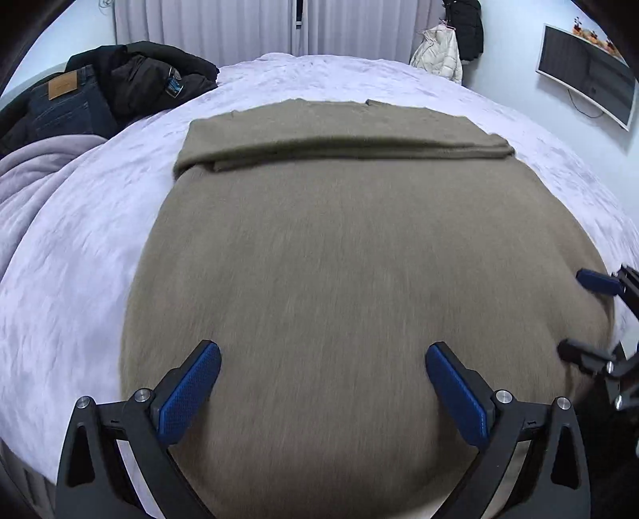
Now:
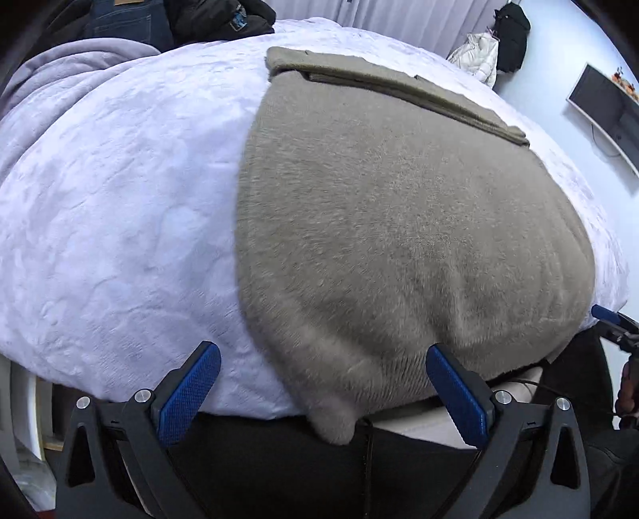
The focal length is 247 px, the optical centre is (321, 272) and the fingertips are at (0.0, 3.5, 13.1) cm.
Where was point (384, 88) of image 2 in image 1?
[308, 152]
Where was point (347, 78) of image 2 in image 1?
[257, 154]
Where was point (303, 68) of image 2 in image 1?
[206, 158]
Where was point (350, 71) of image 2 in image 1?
[259, 145]
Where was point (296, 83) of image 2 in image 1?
[194, 186]
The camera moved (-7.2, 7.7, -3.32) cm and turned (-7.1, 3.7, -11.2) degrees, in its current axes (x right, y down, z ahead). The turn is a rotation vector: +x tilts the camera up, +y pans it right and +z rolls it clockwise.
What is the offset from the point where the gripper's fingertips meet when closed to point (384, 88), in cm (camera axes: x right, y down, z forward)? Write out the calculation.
Same point in image 1: (308, 152)
Lens distortion: too large to triangulate
Depth by eye ≈ 21.7 cm
Right of the camera ≈ 7.2 cm
Down from the camera ≈ -20.9 cm
Offset = (right, down, depth) - fingertips = (7.2, -20.9, 21.7) - (0.0, 3.5, 13.1) = (7.2, -24.4, 8.6) cm
If I closed now, would that point be between the fingertips? no
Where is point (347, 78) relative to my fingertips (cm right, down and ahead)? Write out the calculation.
Same point in image 1: (257, 154)
Lens distortion: too large to triangulate
Depth by eye ≈ 21.0 cm
Right of the camera ≈ 2.8 cm
Down from the camera ≈ -21.5 cm
Offset = (right, down, depth) - fingertips = (2.8, -21.5, 21.0) - (0.0, 3.5, 13.1) = (2.8, -25.0, 7.9) cm
If I closed now, would that point be between the fingertips? no
